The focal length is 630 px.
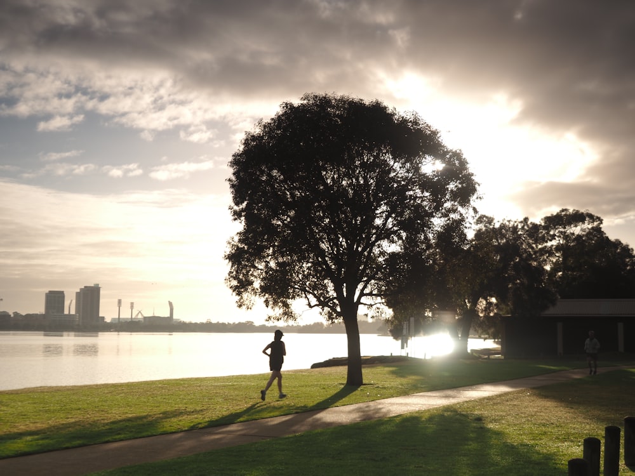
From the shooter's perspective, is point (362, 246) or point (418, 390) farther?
point (362, 246)

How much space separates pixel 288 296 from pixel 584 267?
6047 cm

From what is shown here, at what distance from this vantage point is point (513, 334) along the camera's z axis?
6519cm

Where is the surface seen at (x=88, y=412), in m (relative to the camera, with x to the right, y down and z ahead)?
(-6.00, 4.58, 16.52)

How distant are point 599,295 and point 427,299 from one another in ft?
188

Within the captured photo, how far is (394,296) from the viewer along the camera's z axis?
2698 centimetres

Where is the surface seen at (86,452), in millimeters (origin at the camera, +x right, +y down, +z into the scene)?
(-4008, 3711, 10914)

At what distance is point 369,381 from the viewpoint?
27.5 meters

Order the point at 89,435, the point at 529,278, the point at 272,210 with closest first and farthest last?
1. the point at 89,435
2. the point at 272,210
3. the point at 529,278

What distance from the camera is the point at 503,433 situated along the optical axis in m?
12.7

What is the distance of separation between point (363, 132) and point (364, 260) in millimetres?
5468

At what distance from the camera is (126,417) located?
50.4 ft

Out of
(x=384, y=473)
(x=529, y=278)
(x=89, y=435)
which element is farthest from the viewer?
(x=529, y=278)

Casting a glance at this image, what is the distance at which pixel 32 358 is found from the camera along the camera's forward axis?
6762cm

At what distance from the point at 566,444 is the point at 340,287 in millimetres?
15629

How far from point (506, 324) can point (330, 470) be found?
198ft

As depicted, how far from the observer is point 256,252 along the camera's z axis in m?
25.6

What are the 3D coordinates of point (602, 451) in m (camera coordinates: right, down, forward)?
(5.01, 3.75, 11.06)

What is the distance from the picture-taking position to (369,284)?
27.0 meters

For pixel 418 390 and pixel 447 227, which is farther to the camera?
pixel 447 227

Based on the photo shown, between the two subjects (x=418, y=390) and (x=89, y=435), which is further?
(x=418, y=390)

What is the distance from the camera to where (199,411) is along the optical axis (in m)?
16.6

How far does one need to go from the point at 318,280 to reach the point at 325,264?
0.89 m
